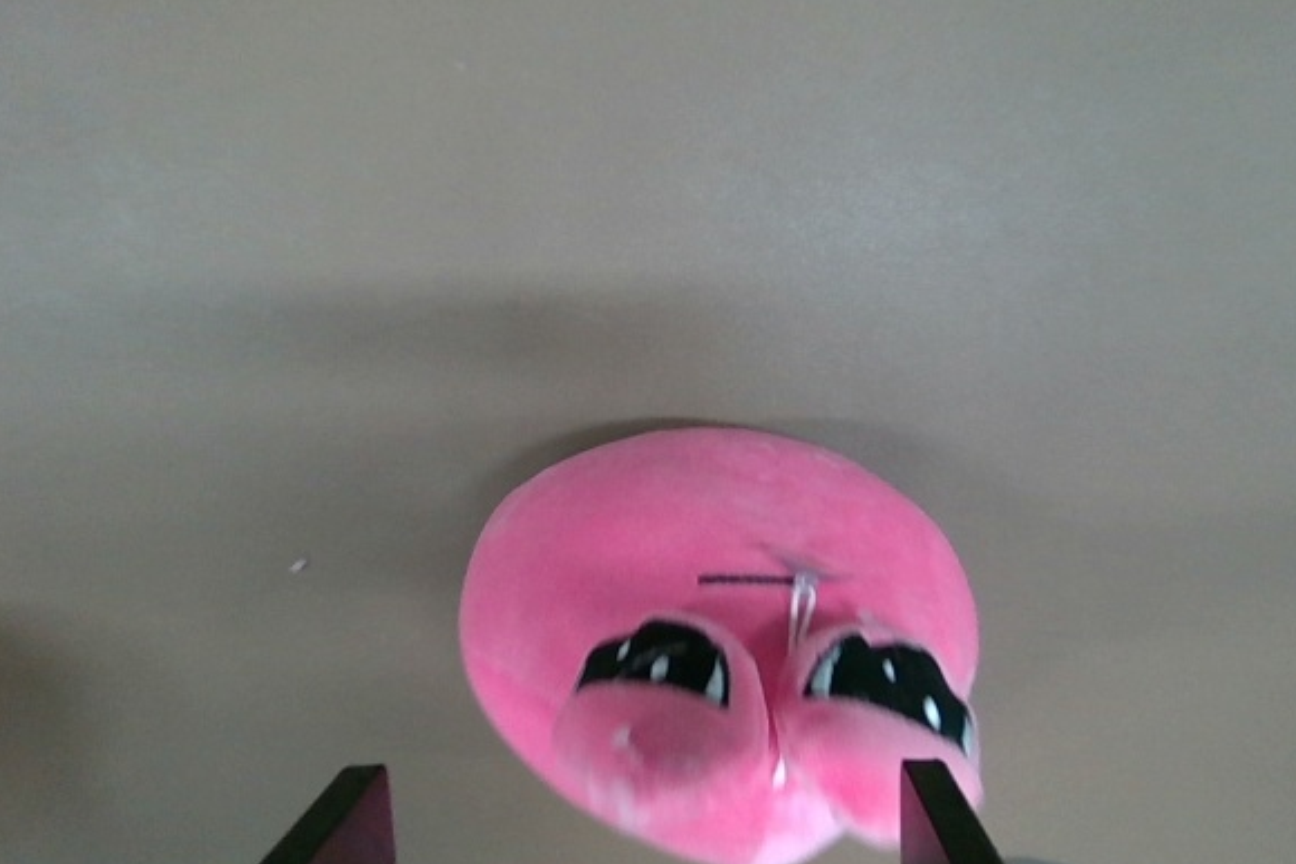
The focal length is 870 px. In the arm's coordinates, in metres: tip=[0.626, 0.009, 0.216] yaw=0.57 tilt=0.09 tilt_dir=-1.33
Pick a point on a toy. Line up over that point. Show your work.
Toy: pixel (722, 628)
Going straight down, the gripper lands at: (665, 661)
Gap right in the image ≈ 0.014 m
Gap up in the image ≈ -0.003 m
Image right, in the arm's axes = (cos(yaw), sin(yaw)) = (cos(0.57), sin(0.57)) = (0.842, 0.540)
Image up, in the arm's axes = (-sin(yaw), cos(yaw)) = (-0.540, 0.842)
Move = gap right * image right + gap up * image up = 0.014 * (0.842, 0.540) + (-0.003) * (-0.540, 0.842) = (0.013, 0.005) m
Target = tip + move = (0.626, 0.009) + (0.013, 0.005) = (0.639, 0.014) m
Distance to move = sqrt(0.013^2 + 0.005^2) = 0.014 m
Already lined up (within 0.02 m)? 0.014 < 0.02, so yes
